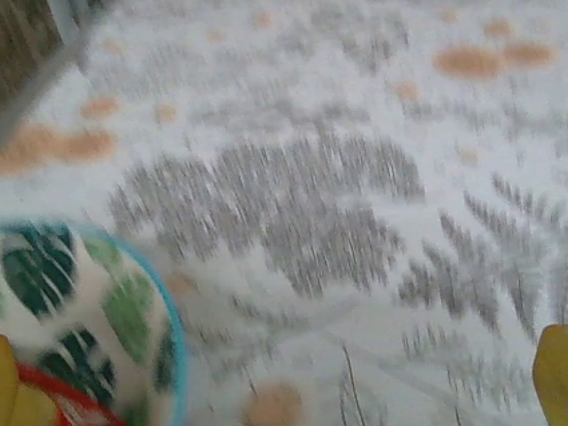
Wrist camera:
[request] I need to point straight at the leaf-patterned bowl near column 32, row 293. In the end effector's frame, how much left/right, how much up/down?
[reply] 83 mm left; 48 mm down
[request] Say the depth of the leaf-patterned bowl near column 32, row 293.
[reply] 182 mm
